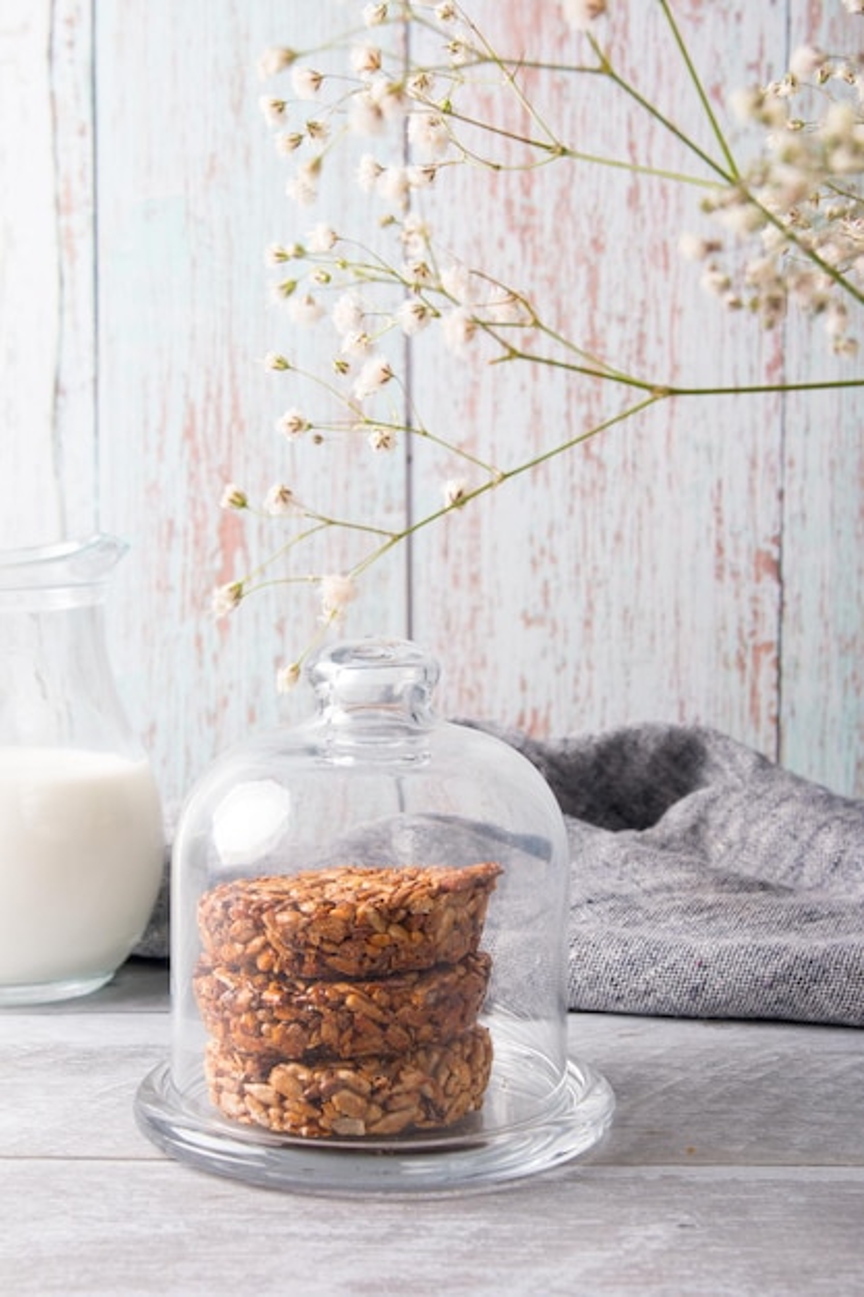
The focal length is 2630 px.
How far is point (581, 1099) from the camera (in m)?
0.70
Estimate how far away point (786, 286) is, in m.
0.52
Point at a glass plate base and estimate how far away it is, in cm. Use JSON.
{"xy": [384, 1161], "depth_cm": 64.3}
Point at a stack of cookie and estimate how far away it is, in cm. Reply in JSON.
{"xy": [347, 999], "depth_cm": 65.3}
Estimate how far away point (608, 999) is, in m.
0.83
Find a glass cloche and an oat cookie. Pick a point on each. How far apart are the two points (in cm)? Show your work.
Glass cloche: at (373, 952), depth ≈ 65.8 cm
Oat cookie: at (347, 920), depth ≈ 65.8 cm
Offset across the image ≈ 1.0 cm
Depth offset = 65.8 − 65.8 = 0.0 cm
Straight-line distance = √(offset across the image² + depth offset²) = √(1.0² + 0.0²) = 1.0 cm
